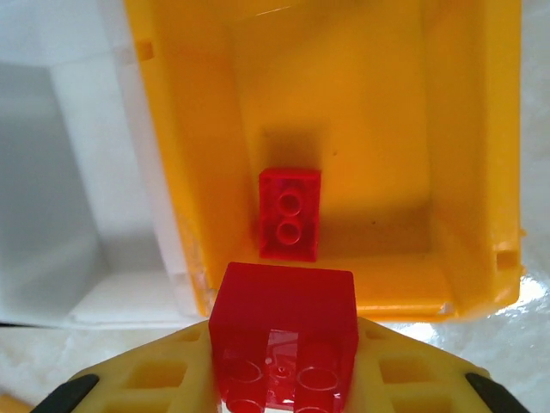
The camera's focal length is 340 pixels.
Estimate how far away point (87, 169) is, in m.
0.222
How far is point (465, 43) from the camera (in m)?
0.116
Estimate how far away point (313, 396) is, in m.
0.073
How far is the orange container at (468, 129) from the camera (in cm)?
11.7
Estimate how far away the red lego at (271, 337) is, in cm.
6.9
